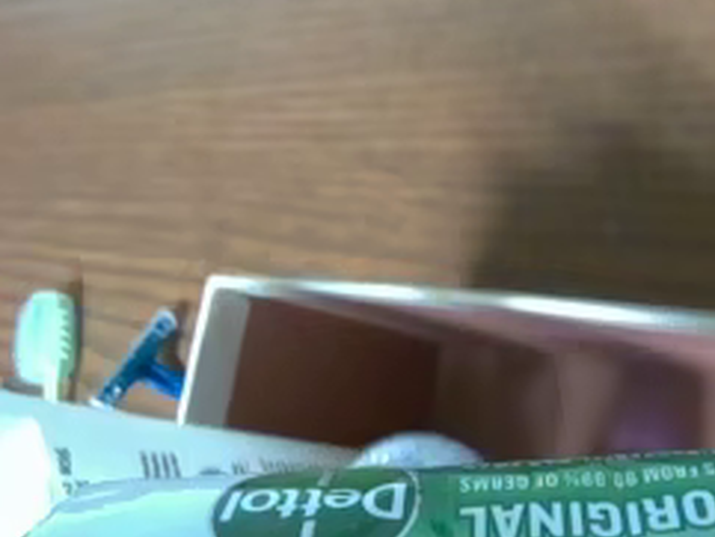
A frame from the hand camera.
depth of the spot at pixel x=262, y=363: 24.5 cm
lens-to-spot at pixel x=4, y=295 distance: 48.0 cm
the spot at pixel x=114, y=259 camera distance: 42.8 cm
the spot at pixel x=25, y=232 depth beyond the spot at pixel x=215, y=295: 24.4 cm
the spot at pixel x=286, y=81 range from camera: 38.1 cm
